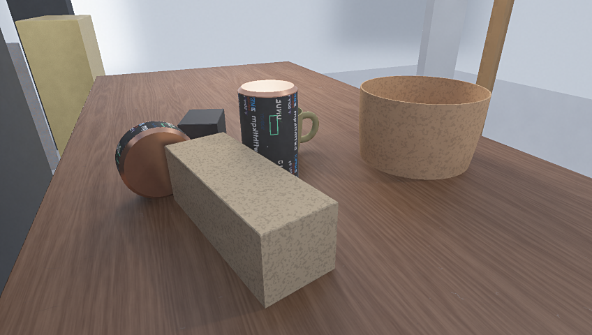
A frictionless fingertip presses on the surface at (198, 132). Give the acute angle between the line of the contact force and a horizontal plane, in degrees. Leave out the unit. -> 0
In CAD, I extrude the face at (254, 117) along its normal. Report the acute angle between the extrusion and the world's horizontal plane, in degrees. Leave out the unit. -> 0
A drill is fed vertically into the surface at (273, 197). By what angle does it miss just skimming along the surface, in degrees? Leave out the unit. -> 90
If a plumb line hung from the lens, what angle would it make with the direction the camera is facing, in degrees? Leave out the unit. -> 64
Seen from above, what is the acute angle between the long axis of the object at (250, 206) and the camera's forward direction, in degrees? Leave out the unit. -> 37
